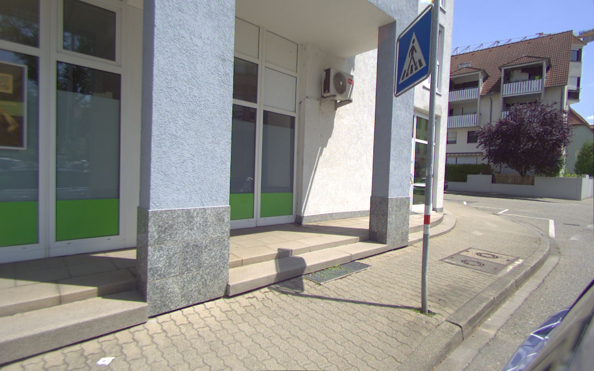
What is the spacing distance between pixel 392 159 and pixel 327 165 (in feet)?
5.80

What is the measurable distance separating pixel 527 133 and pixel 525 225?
67.3 feet

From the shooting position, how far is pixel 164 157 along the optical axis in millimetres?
2770

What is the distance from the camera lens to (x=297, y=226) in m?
6.08

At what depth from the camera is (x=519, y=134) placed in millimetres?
24774

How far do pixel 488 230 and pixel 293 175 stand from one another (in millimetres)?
5431

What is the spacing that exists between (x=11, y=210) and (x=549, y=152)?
30.9m

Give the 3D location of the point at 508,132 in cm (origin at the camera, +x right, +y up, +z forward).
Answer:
(1757, 388, 2506)

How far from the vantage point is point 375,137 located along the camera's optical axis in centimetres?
561

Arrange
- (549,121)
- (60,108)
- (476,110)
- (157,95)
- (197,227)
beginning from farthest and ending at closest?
1. (476,110)
2. (549,121)
3. (197,227)
4. (60,108)
5. (157,95)

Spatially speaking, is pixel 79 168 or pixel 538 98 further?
pixel 538 98

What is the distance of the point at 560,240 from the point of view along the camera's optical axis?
754cm

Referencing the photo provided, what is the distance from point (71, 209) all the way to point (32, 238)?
1.49 feet

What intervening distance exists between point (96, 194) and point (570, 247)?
359 inches

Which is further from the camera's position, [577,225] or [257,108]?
[577,225]

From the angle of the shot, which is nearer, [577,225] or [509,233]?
[509,233]

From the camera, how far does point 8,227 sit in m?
3.24

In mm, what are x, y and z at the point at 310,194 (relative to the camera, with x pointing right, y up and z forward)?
(364, -246, 6544)

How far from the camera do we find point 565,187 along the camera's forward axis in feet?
79.1

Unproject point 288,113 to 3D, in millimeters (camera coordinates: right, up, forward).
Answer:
(-99, 1353, 6260)

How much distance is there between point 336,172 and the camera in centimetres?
713

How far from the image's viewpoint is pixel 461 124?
104 ft

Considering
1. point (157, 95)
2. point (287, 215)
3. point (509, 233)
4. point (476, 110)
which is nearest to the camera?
point (157, 95)
